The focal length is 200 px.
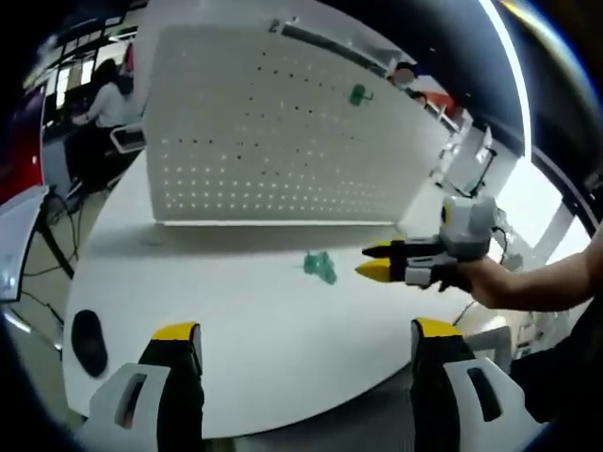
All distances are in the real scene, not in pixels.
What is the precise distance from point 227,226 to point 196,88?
279 millimetres

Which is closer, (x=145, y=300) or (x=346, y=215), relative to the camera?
(x=145, y=300)

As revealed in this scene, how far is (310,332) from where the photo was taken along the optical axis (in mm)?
284

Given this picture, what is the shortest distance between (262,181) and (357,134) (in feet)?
0.691

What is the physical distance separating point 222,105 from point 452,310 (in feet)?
2.241

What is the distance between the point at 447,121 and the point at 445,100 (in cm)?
63.3

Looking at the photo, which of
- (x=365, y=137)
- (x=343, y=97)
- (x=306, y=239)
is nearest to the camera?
(x=343, y=97)

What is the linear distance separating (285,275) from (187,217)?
0.228m

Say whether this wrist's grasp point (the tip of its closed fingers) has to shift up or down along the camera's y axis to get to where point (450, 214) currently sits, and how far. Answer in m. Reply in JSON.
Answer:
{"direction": "up", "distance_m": 0.069}

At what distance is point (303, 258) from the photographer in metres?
0.404

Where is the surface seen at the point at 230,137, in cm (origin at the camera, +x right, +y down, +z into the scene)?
(-11.9, -14.9, 28.4)

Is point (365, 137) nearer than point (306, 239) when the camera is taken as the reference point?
Yes

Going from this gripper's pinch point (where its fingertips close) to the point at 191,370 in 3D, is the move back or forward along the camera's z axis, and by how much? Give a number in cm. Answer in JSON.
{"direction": "back", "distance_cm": 6.5}

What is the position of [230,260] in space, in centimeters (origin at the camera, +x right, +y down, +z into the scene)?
(-13.3, 5.5, 34.3)

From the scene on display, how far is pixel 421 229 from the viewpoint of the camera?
2.318 ft

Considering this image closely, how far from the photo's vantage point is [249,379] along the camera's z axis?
202 millimetres

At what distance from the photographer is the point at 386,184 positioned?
49.4 cm

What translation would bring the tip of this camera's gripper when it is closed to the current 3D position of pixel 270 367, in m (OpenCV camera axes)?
(-0.043, 0.137, 0.100)

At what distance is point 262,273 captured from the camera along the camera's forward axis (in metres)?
0.345

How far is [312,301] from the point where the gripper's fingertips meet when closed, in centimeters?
22.0

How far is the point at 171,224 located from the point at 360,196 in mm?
447

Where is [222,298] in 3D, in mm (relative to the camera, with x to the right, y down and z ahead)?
(-128, 107, 285)

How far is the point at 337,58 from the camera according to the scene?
237 mm

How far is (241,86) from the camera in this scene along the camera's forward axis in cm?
23.1

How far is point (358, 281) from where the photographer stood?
400 millimetres

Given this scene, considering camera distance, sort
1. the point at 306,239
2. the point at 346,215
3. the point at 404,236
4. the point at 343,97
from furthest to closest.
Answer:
the point at 404,236, the point at 346,215, the point at 306,239, the point at 343,97
